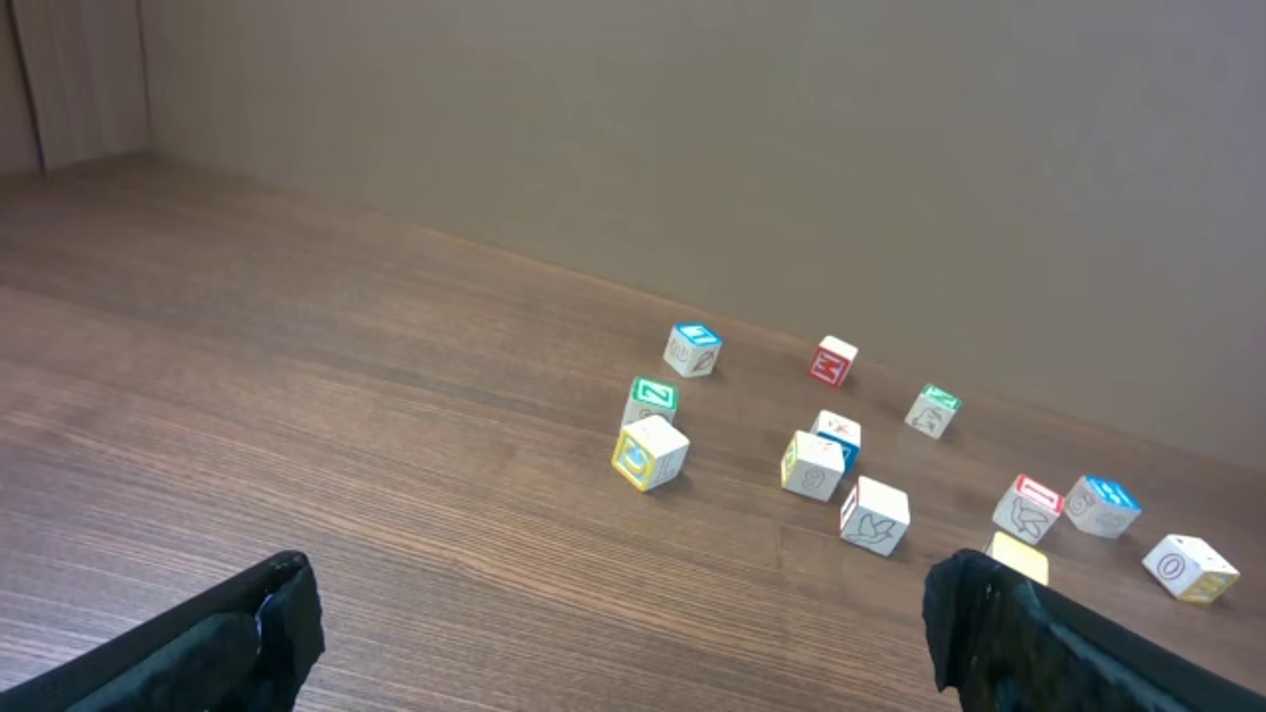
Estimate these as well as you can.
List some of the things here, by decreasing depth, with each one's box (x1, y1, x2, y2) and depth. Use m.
1. white alphabet block: [809, 336, 859, 388]; 0.550 m
2. white alphabet block: [906, 384, 961, 439]; 0.522 m
3. white alphabet block: [665, 322, 724, 378]; 0.500 m
4. white alphabet block: [1066, 475, 1141, 538]; 0.451 m
5. white alphabet block: [811, 409, 862, 475]; 0.437 m
6. white alphabet block: [993, 475, 1064, 544]; 0.426 m
7. white alphabet block: [1143, 534, 1238, 603]; 0.418 m
8. white alphabet block: [621, 376, 678, 425]; 0.410 m
9. white alphabet block: [781, 431, 845, 500]; 0.402 m
10. white alphabet block: [841, 475, 910, 556]; 0.371 m
11. white alphabet block: [611, 415, 688, 492]; 0.367 m

